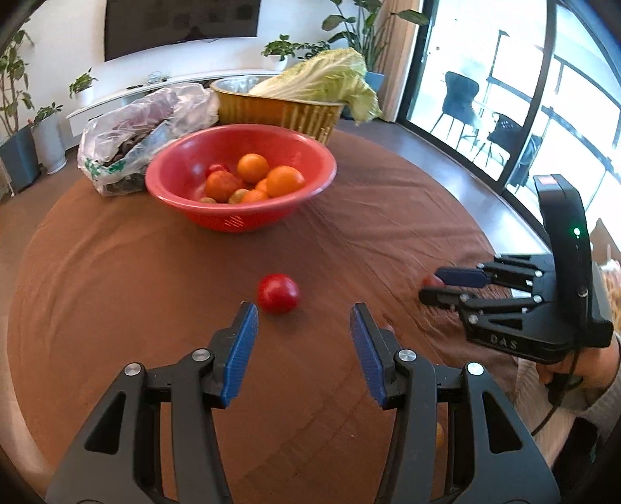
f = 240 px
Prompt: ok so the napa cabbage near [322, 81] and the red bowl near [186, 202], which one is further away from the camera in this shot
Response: The napa cabbage is further away.

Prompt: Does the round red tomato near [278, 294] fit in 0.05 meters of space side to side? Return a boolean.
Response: true

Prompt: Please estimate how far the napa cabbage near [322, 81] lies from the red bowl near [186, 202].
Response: About 0.265 meters, straight-line.

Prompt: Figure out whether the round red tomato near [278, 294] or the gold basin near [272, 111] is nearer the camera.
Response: Closer: the round red tomato

